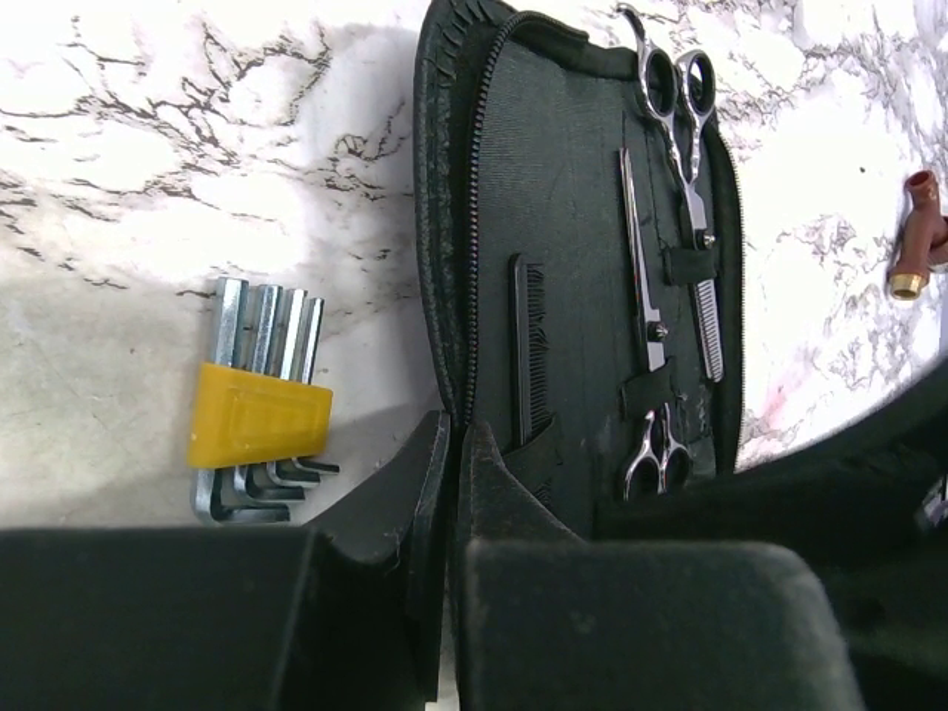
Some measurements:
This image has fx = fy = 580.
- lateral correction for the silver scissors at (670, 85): right
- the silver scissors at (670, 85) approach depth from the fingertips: 0.148 m
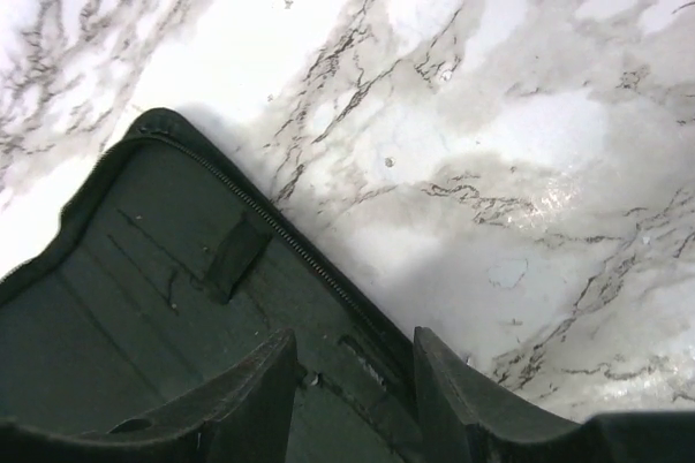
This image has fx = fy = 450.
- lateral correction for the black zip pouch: left
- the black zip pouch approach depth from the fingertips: 0.058 m
